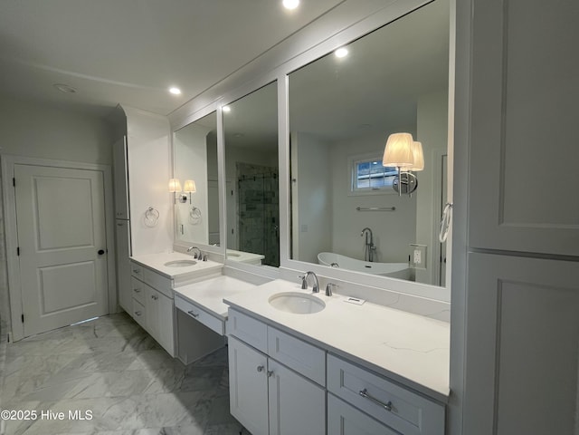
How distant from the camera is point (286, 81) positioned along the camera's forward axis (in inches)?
72.4

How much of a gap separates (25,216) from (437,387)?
3998 millimetres

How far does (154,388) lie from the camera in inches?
77.2

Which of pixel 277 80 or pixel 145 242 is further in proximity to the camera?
pixel 145 242

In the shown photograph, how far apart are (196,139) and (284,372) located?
2583mm

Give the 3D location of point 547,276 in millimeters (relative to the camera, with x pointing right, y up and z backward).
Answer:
(637, -146, -601)

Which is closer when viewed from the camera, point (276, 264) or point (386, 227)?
point (386, 227)

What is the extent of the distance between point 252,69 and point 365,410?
92.6 inches

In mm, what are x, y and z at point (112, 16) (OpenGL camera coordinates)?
(-1102, 1248, -1517)

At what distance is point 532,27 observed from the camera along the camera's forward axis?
0.59 metres

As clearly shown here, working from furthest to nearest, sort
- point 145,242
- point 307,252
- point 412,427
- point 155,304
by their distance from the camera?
point 145,242
point 155,304
point 307,252
point 412,427

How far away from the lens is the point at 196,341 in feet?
7.55

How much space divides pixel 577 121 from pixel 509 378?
662 millimetres

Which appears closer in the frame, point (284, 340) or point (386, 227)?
point (284, 340)

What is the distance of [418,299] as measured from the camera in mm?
1283

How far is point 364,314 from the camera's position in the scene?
1292 millimetres

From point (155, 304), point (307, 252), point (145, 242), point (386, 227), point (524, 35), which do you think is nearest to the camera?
point (524, 35)

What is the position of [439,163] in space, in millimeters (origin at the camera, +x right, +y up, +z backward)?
(776, 279, -1262)

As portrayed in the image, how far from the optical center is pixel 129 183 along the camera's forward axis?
112 inches

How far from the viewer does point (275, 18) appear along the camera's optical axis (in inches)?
61.1

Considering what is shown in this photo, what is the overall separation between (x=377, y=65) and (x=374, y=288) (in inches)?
53.2

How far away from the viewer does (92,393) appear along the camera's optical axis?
1922mm

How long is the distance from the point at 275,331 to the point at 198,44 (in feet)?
6.62
